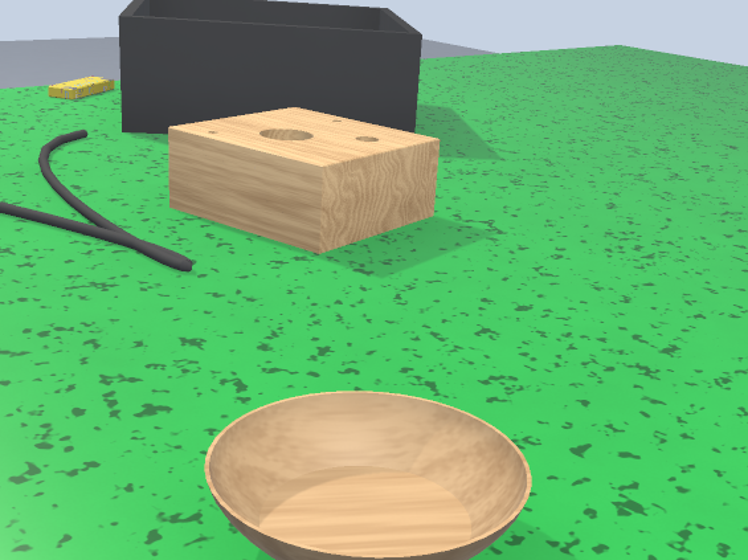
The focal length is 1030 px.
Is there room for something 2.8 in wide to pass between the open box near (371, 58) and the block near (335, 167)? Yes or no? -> yes
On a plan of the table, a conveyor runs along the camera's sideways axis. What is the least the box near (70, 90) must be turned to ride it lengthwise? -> 72°
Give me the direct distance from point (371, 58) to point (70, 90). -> 9.2 in
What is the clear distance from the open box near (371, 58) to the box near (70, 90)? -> 0.8 in
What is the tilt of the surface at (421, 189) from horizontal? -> 90°
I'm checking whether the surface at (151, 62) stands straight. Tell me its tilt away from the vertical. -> 0°
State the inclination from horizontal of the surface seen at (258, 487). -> 44°
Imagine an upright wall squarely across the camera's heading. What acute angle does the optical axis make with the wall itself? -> 70°
